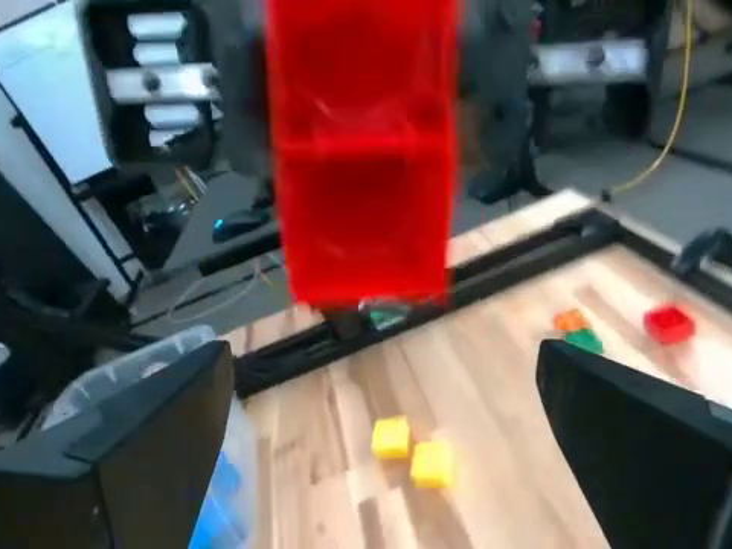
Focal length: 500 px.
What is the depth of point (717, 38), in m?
3.56
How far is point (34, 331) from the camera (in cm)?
59.8
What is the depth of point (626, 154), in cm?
272.9
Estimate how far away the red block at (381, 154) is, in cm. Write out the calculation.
Actual size ~ 3.4 cm
Edges: (273, 154), (456, 154)
Size in the image = 456 - 273 = 183 px
Depth = focal length * actual size / size in the image = 500 * 3.4 / 183 = 9.3 cm
